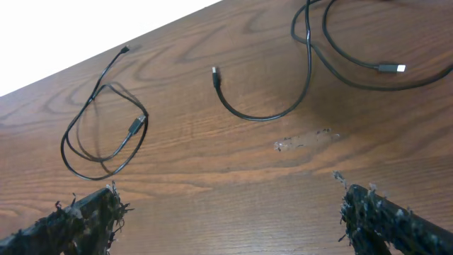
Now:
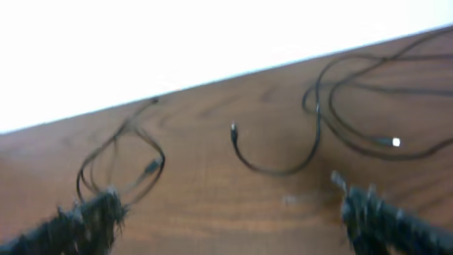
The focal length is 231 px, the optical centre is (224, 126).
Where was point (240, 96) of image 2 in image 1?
[219, 30]
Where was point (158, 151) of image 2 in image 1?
[139, 106]
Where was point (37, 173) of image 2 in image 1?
[26, 144]
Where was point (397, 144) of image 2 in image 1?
[402, 70]
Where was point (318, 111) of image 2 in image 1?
[310, 38]
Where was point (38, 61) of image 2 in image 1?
out of view
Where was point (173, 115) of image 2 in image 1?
[149, 62]
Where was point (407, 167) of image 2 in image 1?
[411, 96]
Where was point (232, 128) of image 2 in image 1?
[214, 72]
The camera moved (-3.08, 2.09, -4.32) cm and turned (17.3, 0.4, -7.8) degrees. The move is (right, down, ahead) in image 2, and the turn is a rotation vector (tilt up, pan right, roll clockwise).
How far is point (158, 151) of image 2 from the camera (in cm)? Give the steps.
Same point in image 1: (139, 106)
Lens distortion: small
Without the rotation = (139, 106) rotated by (-17.3, -0.4, 7.8) degrees = (135, 165)
Parallax in x = 135 - 158 = -23 px
Pixels from centre = 135 - 224 = -89 px
Depth = (focal length * move right - pixels from centre * move ahead) / parallax = (231 * (-3.08) - (-89) * (-4.32)) / (-23) = (-711.48 - 384.48) / (-23) = -1095.96 / (-23) = 47.7 cm
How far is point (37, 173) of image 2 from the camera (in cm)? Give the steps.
Same point in image 1: (26, 144)
Lens distortion: small
Without the rotation = (26, 144) rotated by (-17.3, -0.4, 7.8) degrees = (7, 188)
Parallax in x = 7 - 37 = -30 px
Pixels from centre = 7 - 224 = -217 px
Depth = (focal length * move right - pixels from centre * move ahead) / parallax = (231 * (-3.08) - (-217) * (-4.32)) / (-30) = (-711.48 - 937.44) / (-30) = -1648.92 / (-30) = 55.0 cm
